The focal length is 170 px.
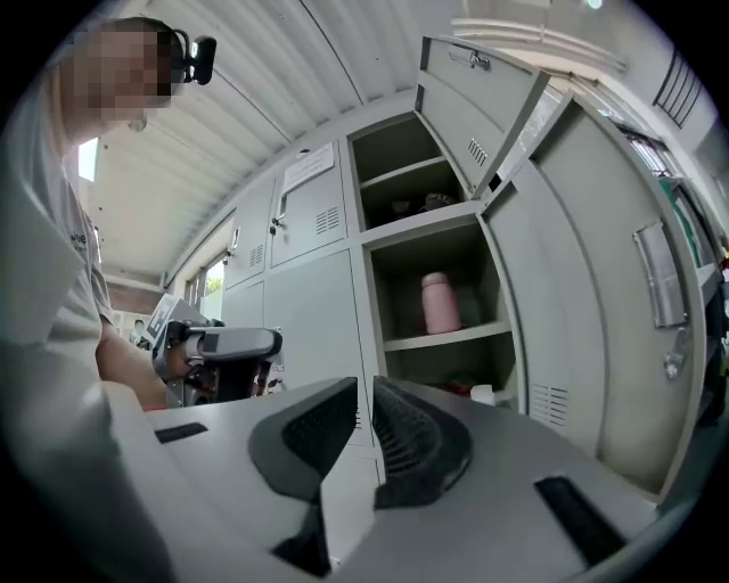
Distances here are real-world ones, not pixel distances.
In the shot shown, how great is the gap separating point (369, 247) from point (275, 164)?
5.379ft

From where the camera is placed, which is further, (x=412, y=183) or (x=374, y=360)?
(x=412, y=183)

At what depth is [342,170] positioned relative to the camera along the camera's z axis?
43.7 cm

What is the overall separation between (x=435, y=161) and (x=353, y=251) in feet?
1.17

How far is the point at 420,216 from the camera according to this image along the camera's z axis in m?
0.32

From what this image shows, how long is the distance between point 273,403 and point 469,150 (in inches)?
18.79

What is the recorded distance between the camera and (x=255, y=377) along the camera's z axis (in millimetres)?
165

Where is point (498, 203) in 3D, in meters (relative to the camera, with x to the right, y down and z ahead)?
(0.227, -0.152, 0.232)

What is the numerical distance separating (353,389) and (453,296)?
33.7cm

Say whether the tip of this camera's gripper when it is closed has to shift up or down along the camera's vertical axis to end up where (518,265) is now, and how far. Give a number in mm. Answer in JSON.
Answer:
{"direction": "up", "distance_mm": 96}

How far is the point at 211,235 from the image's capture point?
1827 mm

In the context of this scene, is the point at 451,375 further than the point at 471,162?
Yes

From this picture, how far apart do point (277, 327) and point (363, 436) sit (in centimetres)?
32.6

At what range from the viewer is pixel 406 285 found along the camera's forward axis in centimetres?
66.4

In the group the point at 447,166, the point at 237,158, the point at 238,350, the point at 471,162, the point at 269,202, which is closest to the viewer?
the point at 238,350

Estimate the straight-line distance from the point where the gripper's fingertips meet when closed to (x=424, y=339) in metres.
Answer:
0.26

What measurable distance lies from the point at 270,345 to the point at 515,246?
368 millimetres

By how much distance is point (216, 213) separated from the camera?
1629 millimetres

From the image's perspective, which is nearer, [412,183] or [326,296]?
[326,296]

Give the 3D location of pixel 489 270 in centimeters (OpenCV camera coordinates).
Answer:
(32.6, -5.7, 39.7)

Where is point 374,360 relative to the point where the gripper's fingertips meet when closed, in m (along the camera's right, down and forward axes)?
(0.023, 0.075, 0.201)

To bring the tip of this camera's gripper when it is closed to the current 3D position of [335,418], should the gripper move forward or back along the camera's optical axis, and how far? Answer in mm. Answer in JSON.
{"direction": "back", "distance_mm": 26}

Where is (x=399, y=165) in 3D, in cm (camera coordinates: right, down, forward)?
(13.9, -52.7, 61.7)

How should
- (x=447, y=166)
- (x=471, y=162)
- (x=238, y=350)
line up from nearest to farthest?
(x=238, y=350) → (x=471, y=162) → (x=447, y=166)

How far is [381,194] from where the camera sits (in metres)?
0.49

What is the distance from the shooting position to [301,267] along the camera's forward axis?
42.0 centimetres

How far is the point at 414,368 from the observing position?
2.022 feet
